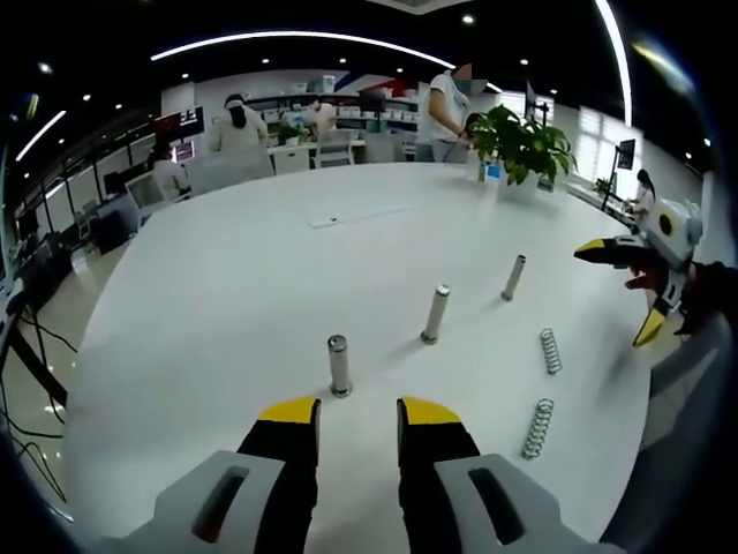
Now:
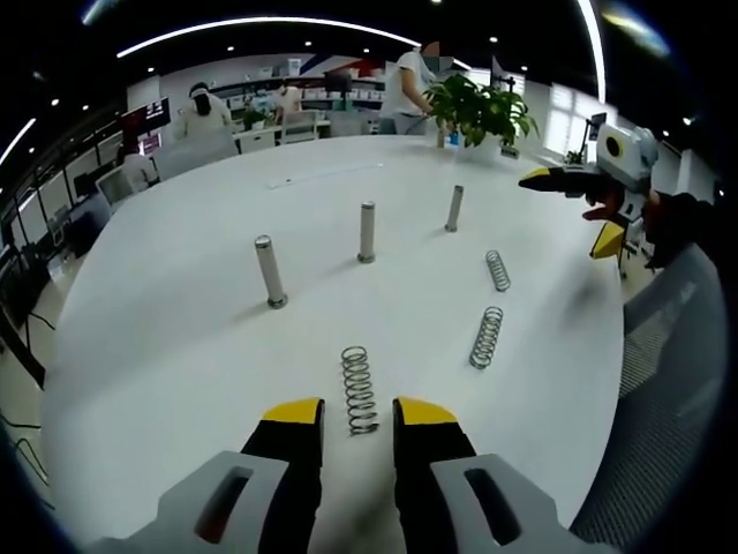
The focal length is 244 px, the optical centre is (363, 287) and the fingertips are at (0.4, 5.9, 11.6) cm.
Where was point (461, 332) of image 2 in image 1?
[514, 418]
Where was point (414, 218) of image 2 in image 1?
[470, 282]
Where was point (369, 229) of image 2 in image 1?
[439, 313]
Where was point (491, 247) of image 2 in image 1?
[546, 324]
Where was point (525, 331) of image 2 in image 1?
[569, 418]
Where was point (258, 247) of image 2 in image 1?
[332, 348]
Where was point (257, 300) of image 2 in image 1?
[317, 385]
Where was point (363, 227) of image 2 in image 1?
[433, 311]
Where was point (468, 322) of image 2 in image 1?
[521, 407]
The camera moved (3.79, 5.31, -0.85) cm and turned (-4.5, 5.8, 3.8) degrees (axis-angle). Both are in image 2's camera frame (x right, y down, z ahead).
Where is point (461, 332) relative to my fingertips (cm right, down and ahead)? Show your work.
Same point in image 1: (514, 418)
Lens distortion: too large to triangulate
Depth ≈ 16.7 cm
Right of the camera ≈ 7.2 cm
Down from the camera ≈ 3.4 cm
Offset = (right, down, depth) - fingertips = (7.2, 3.4, 16.7) - (0.4, 5.9, 11.6) = (6.8, -2.5, 5.1) cm
Between the fingers? no
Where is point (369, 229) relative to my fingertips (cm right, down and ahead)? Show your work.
Same point in image 1: (439, 313)
Lens distortion: small
With the camera's turn undone = (439, 313) rotated by (4.5, -5.8, -3.8) degrees = (413, 289)
Shift in y = 289 - 229 = 60 px
Pixels from centre = 289 - 287 = 2 px
Depth = (focal length · move down - pixels from centre · move ahead) / shift = (244 · 5.31 - 2 · (-0.85)) / 60 = (1295.64 - (-1.7)) / 60 = 1297.34 / 60 = 21.6 cm
Right of the camera = (x - centre x) · depth / focal length = (369 - 363) · 21.6 / 244 = 0.5 cm
Down from the camera = (y - centre y) · depth / focal length = (229 - 287) · 21.6 / 244 = -5.1 cm
Offset = (right, down, depth) - fingertips = (0.5, -5.1, 21.6) - (0.4, 5.9, 11.6) = (0.1, -11.0, 10.0) cm
Between the fingers? no
